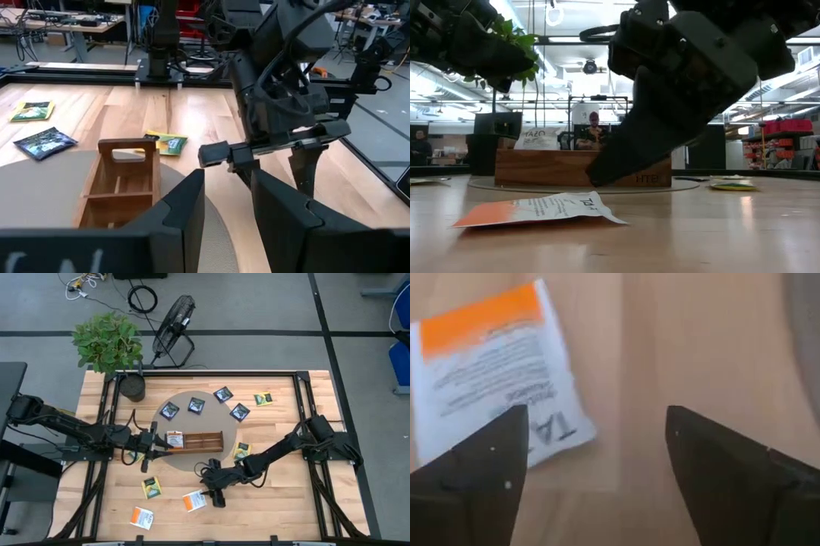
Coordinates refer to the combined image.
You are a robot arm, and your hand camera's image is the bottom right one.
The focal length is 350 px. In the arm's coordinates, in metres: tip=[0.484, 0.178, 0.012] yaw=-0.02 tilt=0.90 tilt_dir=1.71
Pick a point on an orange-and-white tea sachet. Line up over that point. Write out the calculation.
Orange-and-white tea sachet: at (489, 380)
Going straight down, the gripper lands at: (608, 439)
Offset right in the picture ≈ -0.046 m
Offset up in the picture ≈ 0.025 m
Picture right, in the arm's axes = (cos(yaw), sin(yaw)) = (cos(-0.02), sin(-0.02)) = (1.000, -0.020)
Picture up, in the arm's axes = (-sin(yaw), cos(yaw)) = (0.020, 1.000)
Move = offset right × picture right + offset up × picture up = -0.046 × (1.000, -0.020) + 0.025 × (0.020, 1.000) = (-0.045, 0.026) m
New position = tip + move = (0.484, 0.178) + (-0.045, 0.026) = (0.439, 0.204) m
Length of the move = √((-0.045)² + 0.026²) = 0.052 m
Lined up to begin with (within 0.02 m)? 0.052 ≥ 0.02, so no
